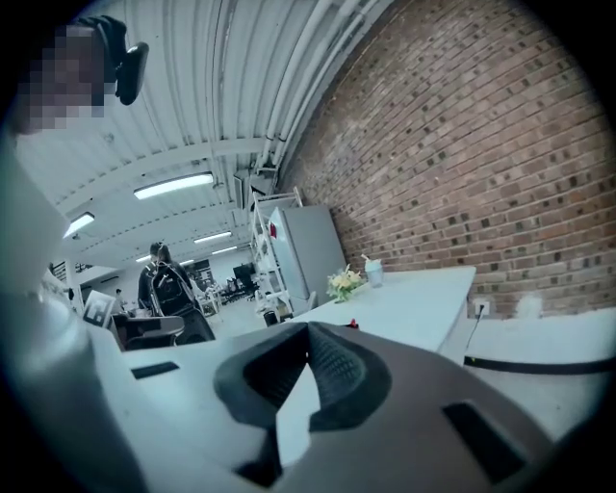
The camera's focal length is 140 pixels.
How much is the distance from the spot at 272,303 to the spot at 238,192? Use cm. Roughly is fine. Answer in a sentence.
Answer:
In the real scene, the spot at 272,303 and the spot at 238,192 are separated by 228 centimeters, point to point.
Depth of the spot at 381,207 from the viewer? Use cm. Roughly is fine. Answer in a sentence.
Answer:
The image puts the spot at 381,207 at a depth of 101 centimeters.
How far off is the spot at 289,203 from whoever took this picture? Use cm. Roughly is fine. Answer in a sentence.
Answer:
The spot at 289,203 appears at a camera distance of 208 centimeters.
